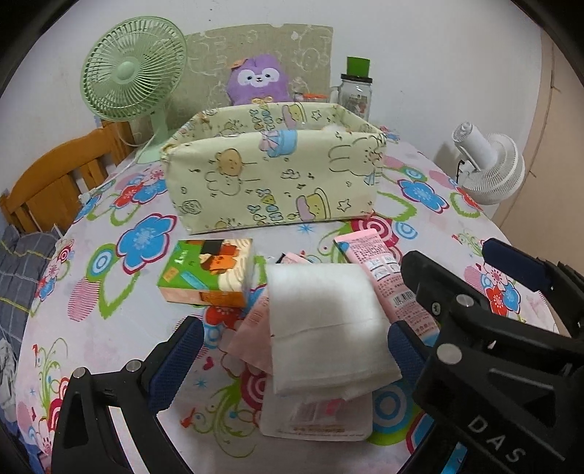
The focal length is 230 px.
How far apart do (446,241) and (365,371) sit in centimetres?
19.9

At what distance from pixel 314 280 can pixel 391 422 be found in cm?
11.3

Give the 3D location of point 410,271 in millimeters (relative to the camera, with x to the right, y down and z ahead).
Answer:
(55, 8, 97)

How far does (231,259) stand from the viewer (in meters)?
0.165

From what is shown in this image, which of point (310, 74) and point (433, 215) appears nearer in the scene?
point (433, 215)

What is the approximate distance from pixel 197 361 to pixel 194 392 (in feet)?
0.077

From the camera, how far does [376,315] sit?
12.4 cm

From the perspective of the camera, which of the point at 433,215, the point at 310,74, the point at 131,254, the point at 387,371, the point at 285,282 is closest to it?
the point at 387,371

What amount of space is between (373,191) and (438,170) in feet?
0.910

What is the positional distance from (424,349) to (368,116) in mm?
519

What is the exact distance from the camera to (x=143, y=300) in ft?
0.552

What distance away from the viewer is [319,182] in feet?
0.627

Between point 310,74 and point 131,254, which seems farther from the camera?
point 310,74

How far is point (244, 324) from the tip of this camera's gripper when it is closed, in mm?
40

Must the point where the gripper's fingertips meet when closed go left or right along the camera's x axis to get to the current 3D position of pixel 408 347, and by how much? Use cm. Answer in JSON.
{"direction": "right", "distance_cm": 4.9}

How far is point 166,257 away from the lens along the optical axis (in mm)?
202

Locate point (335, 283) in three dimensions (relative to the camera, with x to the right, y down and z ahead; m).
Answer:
(0.026, 0.018, 0.140)

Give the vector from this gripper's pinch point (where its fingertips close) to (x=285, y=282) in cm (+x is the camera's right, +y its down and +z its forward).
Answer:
(-0.5, -1.7, 1.0)

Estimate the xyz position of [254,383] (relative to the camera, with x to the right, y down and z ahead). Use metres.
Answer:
(-0.027, 0.085, 0.130)

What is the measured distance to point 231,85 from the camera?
0.383m

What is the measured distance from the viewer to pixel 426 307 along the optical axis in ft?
0.254

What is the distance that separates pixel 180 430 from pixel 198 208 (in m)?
0.183

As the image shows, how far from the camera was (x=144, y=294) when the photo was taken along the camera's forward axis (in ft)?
0.565

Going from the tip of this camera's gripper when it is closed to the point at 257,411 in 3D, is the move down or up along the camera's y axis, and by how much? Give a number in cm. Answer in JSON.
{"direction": "down", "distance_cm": 6.5}

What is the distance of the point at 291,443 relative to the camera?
103 millimetres

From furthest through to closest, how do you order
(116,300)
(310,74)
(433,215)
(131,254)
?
(310,74) → (433,215) → (131,254) → (116,300)
